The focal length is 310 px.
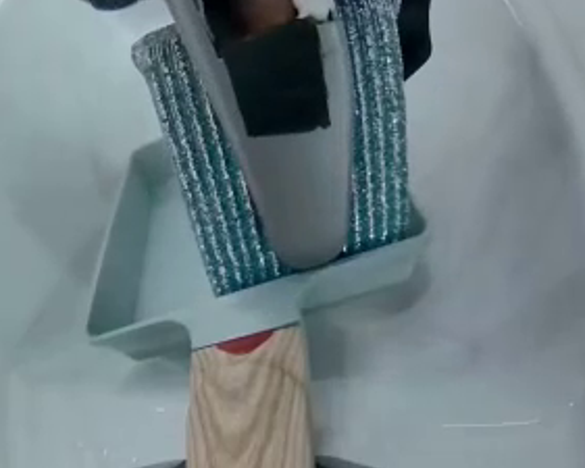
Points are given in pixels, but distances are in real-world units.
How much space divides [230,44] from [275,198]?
38 mm

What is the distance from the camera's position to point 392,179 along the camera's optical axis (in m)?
0.105

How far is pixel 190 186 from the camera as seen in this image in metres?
0.099

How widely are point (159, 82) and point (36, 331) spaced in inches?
7.01

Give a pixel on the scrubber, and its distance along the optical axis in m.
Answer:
(375, 132), 0.100 m

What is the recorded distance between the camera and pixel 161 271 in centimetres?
18.9

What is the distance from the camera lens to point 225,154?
9.5 cm

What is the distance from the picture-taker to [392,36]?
87mm

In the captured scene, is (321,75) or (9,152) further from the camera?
(9,152)

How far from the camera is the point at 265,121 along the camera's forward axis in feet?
0.225

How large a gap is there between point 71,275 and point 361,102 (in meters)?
0.214

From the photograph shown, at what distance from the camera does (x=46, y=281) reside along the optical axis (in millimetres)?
179

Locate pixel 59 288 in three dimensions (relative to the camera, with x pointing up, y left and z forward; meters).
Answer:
(-0.032, 0.164, 0.183)

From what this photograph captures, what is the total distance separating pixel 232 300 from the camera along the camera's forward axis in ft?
0.383

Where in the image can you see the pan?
(169,304)

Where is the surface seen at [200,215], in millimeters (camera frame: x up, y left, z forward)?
(7, 30, 102)

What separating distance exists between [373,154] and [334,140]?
0.107 ft
